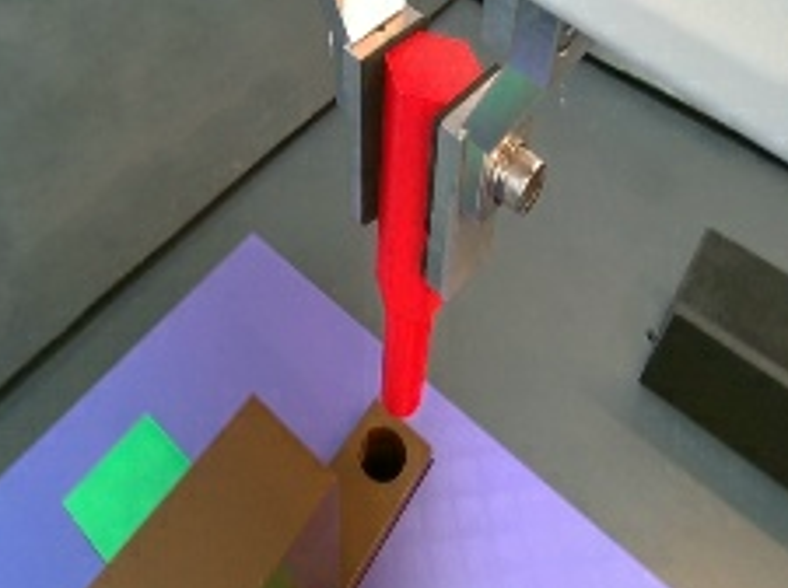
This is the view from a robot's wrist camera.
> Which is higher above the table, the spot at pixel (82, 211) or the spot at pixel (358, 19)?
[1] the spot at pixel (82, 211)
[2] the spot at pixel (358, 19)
2
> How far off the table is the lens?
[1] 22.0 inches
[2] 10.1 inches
2
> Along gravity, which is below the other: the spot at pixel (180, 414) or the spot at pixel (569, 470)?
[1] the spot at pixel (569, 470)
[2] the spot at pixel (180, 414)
1
